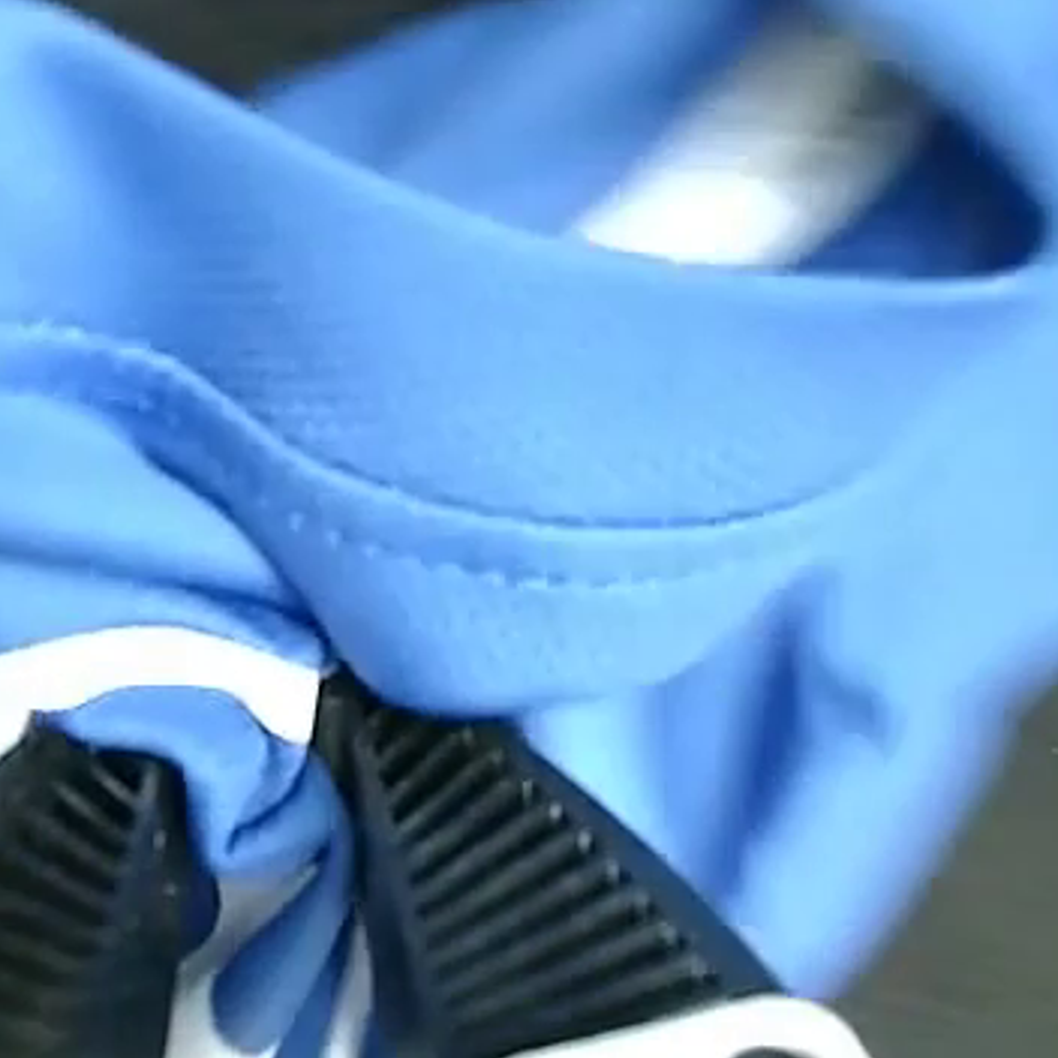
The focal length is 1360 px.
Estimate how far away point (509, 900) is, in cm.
9.4
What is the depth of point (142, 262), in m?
0.107
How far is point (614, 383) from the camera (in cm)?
10.8
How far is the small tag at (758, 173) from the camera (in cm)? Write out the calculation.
Physical span ≈ 1.7 cm
Endpoints: (692, 110), (824, 237)
Span in pixels = √((824 − 692)² + (237 − 110)²) = 183 px
Distance from the camera = focal length × physical span ÷ span in pixels = 1360 × 1.7 ÷ 183 = 12.6 cm
